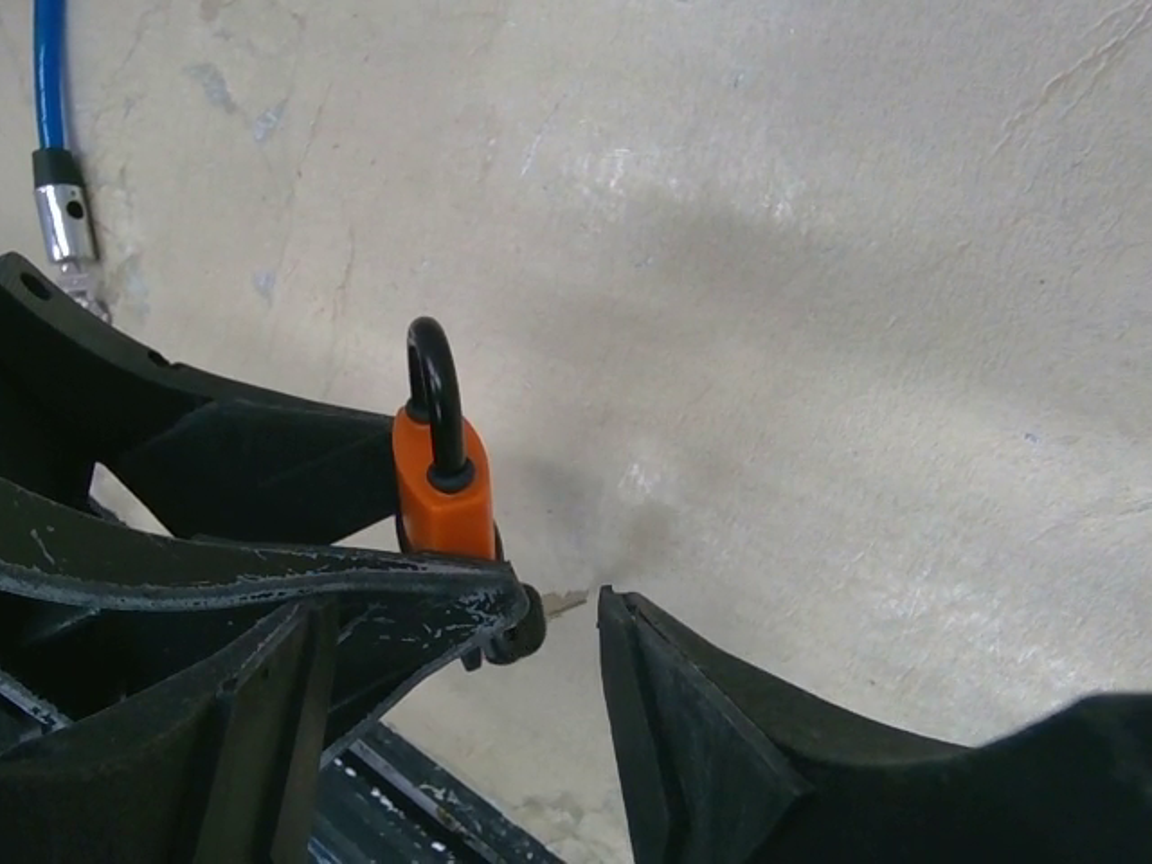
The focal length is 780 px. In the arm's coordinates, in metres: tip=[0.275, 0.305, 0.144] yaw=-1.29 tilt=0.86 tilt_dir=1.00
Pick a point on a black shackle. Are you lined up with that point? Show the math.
Black shackle: pixel (434, 409)
Where the gripper would land if lowered straight down: (719, 457)
Gap right in the picture ≈ -0.017 m
Gap up in the picture ≈ 0.030 m
Picture right, in the arm's axes = (cos(yaw), sin(yaw)) = (cos(-1.29), sin(-1.29)) = (0.277, -0.961)
Picture up, in the arm's axes = (-sin(yaw), cos(yaw)) = (0.961, 0.277)
Move = gap right × picture right + gap up × picture up = -0.017 × (0.277, -0.961) + 0.030 × (0.961, 0.277) = (0.024, 0.025) m
New position = tip + move = (0.275, 0.305) + (0.024, 0.025) = (0.299, 0.330) m
Length of the move = √(0.024² + 0.025²) = 0.035 m
Lined up (within 0.02 m)? 0.035 ≥ 0.02, so no
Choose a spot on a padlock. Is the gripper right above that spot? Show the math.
Padlock: pixel (445, 522)
Where the gripper would land if lowered straight down: (719, 457)
Gap right in the picture ≈ -0.015 m
Gap up in the picture ≈ 0.006 m, ignoring height (the point only appears below the landing spot because of the viewpoint)
Picture right, in the arm's axes = (cos(yaw), sin(yaw)) = (cos(-1.29), sin(-1.29)) = (0.277, -0.961)
Picture up, in the arm's axes = (-sin(yaw), cos(yaw)) = (0.961, 0.277)
Move = gap right × picture right + gap up × picture up = -0.015 × (0.277, -0.961) + 0.006 × (0.961, 0.277) = (0.002, 0.016) m
New position = tip + move = (0.275, 0.305) + (0.002, 0.016) = (0.277, 0.321) m
Length of the move = √(0.002² + 0.016²) = 0.016 m
Lined up (within 0.02 m)? 0.016 < 0.02, so yes
